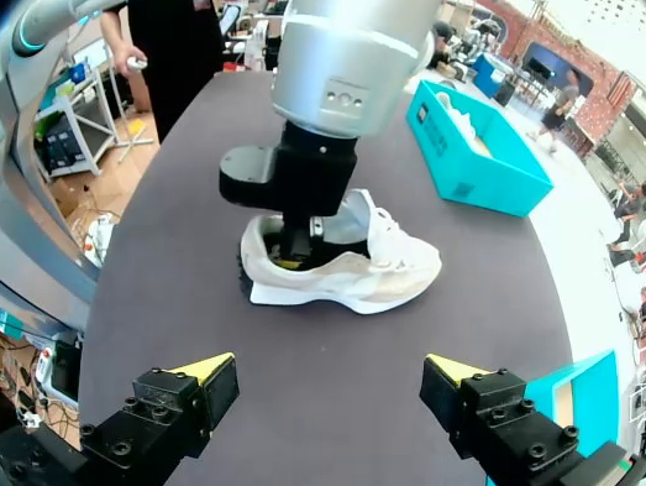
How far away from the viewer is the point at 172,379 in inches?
2.67

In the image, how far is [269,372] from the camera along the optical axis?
11.69 inches

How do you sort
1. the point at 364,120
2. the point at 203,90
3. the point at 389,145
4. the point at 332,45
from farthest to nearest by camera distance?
the point at 203,90 → the point at 389,145 → the point at 364,120 → the point at 332,45

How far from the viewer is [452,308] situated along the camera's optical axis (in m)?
0.38

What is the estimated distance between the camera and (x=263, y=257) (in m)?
0.28

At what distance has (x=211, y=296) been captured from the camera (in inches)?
13.39

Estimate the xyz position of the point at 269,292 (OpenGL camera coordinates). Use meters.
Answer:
(-0.070, -0.064, -0.331)

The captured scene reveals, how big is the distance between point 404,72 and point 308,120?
0.246 ft

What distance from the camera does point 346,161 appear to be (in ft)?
0.65

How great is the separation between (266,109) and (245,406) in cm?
66.6

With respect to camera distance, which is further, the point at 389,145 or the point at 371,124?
the point at 389,145

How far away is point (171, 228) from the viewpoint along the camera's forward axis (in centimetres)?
38.9

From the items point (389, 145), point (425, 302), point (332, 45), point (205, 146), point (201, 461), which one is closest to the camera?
point (332, 45)

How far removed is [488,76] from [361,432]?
532.0 centimetres

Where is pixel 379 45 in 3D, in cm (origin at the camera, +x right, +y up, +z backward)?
(3.3, 12.1, -12.1)

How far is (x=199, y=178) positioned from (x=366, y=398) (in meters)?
0.47

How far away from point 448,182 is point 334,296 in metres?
0.36

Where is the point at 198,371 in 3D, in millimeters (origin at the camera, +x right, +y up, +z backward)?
(-49, -48, -83)

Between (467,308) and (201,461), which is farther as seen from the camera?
(467,308)

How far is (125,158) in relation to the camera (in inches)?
59.53

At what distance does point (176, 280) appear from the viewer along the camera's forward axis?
1.126 feet

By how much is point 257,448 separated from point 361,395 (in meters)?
0.15

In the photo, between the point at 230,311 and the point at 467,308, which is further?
the point at 467,308
